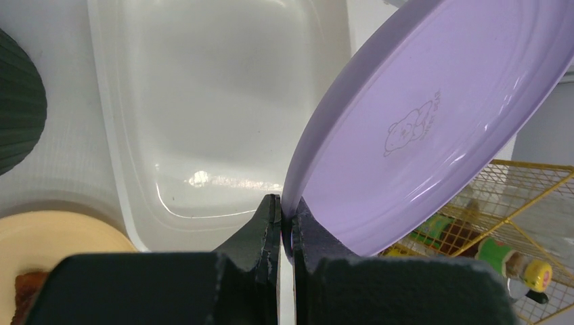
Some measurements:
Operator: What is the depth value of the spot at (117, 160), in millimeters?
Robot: It's roughly 276 millimeters from the lens.
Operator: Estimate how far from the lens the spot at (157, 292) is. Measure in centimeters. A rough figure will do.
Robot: That's 3 centimeters.
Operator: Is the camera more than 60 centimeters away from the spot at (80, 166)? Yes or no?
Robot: No
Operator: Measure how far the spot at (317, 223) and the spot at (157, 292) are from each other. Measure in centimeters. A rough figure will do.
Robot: Roughly 7 centimeters.
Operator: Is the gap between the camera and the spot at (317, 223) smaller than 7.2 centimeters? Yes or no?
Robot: No
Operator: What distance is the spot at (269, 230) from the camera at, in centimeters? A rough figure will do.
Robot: Maybe 9 centimeters.
